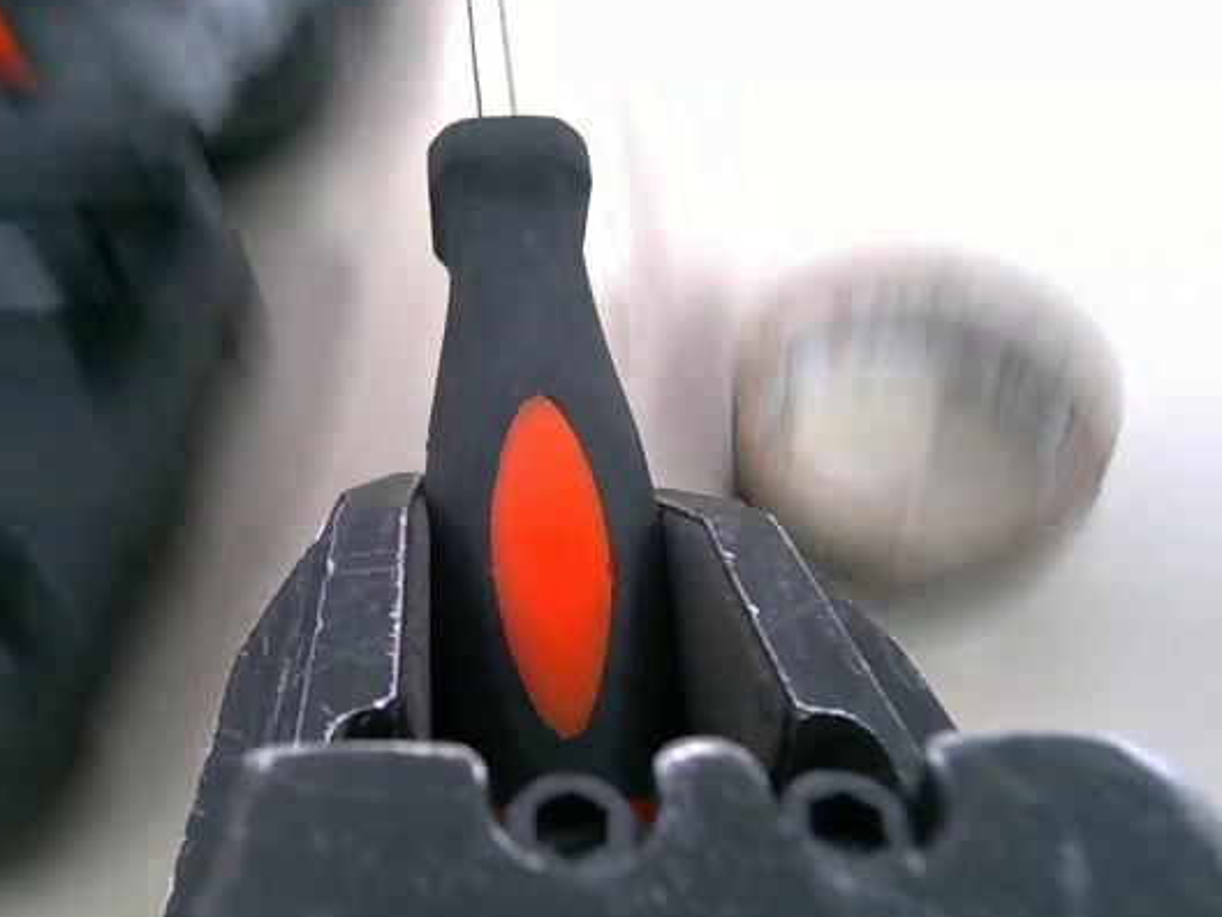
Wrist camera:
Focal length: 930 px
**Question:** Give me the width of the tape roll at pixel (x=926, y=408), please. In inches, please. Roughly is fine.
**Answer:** About 2 in.

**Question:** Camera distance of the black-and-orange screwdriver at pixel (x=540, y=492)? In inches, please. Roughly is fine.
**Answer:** About 3 in.

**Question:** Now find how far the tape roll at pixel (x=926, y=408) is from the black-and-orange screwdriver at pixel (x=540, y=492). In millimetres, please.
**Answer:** About 80 mm.

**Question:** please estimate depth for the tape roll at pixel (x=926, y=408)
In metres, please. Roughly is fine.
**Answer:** About 0.13 m.

